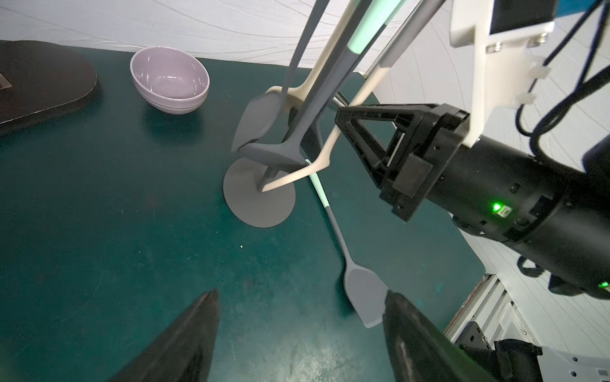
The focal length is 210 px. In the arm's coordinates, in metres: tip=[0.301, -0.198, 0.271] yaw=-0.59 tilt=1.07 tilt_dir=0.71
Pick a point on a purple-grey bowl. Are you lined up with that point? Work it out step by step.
Purple-grey bowl: pixel (170, 76)
Going straight down, the gripper lands at: (221, 316)
Gap right in the picture ≈ -0.158 m
Gap up in the picture ≈ 0.354 m
Picture right, in the arm's axes = (cos(yaw), sin(yaw)) = (cos(-0.59), sin(-0.59)) = (0.831, -0.556)
Picture up, in the arm's axes = (-sin(yaw), cos(yaw)) = (0.556, 0.831)
Move = gap right × picture right + gap up × picture up = -0.158 × (0.831, -0.556) + 0.354 × (0.556, 0.831) = (0.066, 0.382) m
Goal = tip + move = (0.301, -0.198) + (0.066, 0.382) = (0.367, 0.184) m
Length of the move = √(0.066² + 0.382²) = 0.388 m
Lined up (within 0.02 m)? 0.388 ≥ 0.02, so no
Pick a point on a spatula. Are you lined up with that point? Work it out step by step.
Spatula: pixel (365, 287)
Going straight down, the gripper lands at: (221, 316)
Gap right in the picture ≈ 0.243 m
Gap up in the picture ≈ 0.043 m
Picture right, in the arm's axes = (cos(yaw), sin(yaw)) = (cos(-0.59), sin(-0.59)) = (0.831, -0.556)
Picture up, in the arm's axes = (-sin(yaw), cos(yaw)) = (0.556, 0.831)
Move = gap right × picture right + gap up × picture up = 0.243 × (0.831, -0.556) + 0.043 × (0.556, 0.831) = (0.226, -0.099) m
Goal = tip + move = (0.301, -0.198) + (0.226, -0.099) = (0.527, -0.297) m
Length of the move = √(0.226² + (-0.099)²) = 0.247 m
Lined up (within 0.02 m)? 0.247 ≥ 0.02, so no
